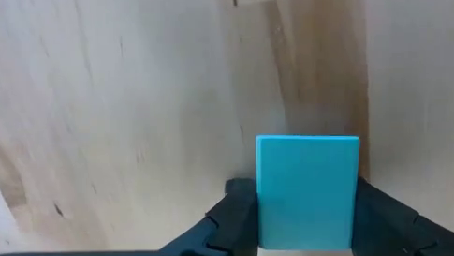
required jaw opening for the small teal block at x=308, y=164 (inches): 1.1
